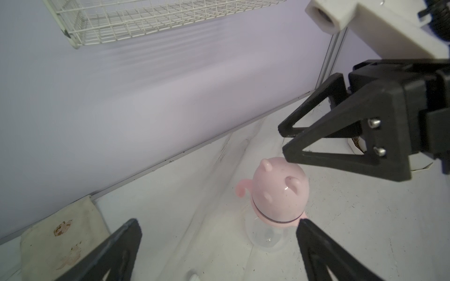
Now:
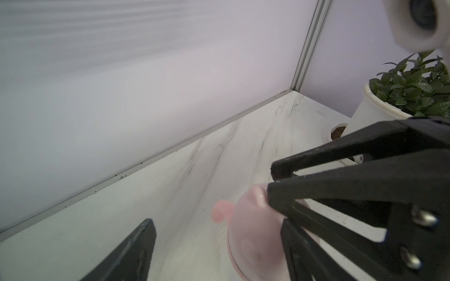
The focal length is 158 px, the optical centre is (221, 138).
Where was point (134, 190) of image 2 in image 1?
[180, 170]
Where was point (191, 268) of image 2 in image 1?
[223, 225]
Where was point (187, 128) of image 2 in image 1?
[219, 125]
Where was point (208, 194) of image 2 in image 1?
[236, 176]
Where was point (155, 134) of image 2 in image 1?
[195, 129]
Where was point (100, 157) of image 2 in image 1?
[157, 145]
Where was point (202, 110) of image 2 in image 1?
[231, 110]
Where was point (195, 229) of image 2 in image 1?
[226, 200]
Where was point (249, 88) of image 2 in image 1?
[273, 90]
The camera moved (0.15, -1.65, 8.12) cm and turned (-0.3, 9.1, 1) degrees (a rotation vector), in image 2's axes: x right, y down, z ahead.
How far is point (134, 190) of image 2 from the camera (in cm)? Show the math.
Same point in image 1: (180, 170)
Lens distortion: small
Corrected for the turn = (180, 170) rotated by (0.3, -9.1, -1) degrees = (152, 172)
Shift in x = 152 - 134 = 18 px
Pixels from centre = 152 - 221 = -69 px
Depth = (focal length * move right - pixels from centre * move ahead) / shift = (158 * 0.15 - (-69) * 8.12) / 18 = (23.7 - (-560.28)) / 18 = 583.98 / 18 = 32.4 cm
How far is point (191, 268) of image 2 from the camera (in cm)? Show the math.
Same point in image 1: (223, 225)
Lens distortion: small, but non-square pixels can throw off triangulation
Depth: about 23.4 cm
